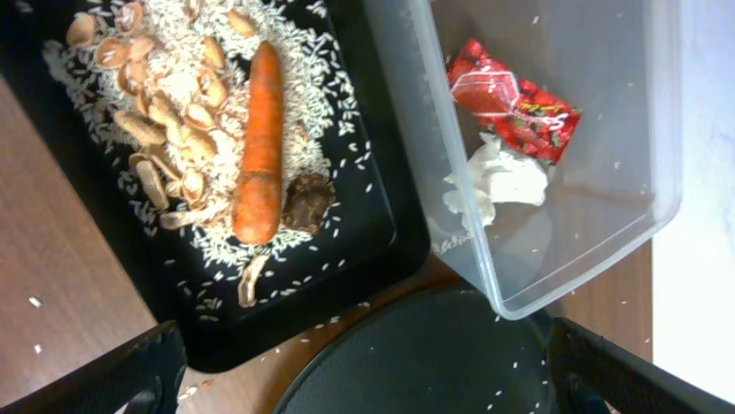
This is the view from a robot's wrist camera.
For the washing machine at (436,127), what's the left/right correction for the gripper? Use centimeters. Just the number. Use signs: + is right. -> No washing machine visible
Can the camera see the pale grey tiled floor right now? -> No
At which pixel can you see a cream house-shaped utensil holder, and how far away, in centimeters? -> Not in this picture
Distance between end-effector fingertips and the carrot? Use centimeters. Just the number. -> 17.0
